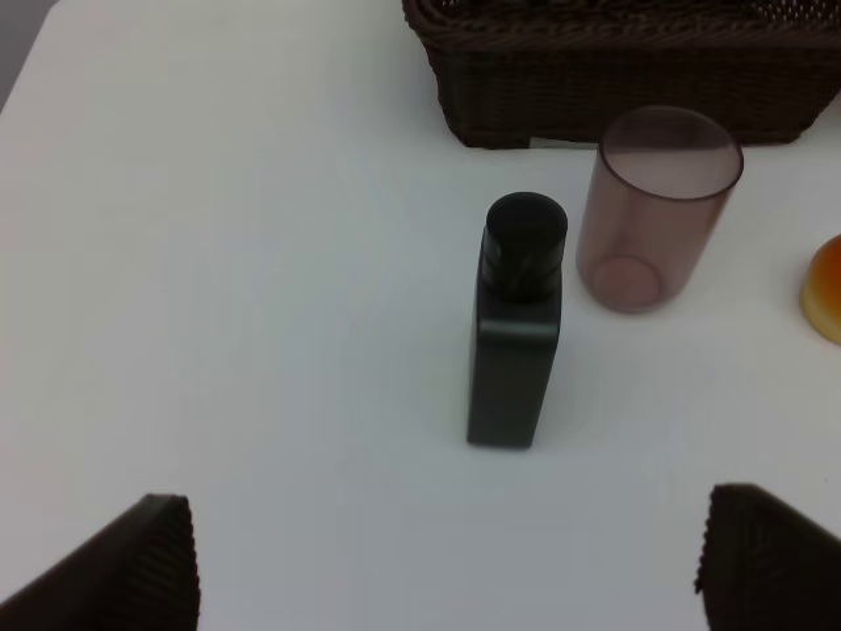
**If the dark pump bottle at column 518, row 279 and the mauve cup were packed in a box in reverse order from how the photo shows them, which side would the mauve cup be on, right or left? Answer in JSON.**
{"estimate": "left"}

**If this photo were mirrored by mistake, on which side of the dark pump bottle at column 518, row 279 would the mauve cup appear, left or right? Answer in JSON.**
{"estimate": "left"}

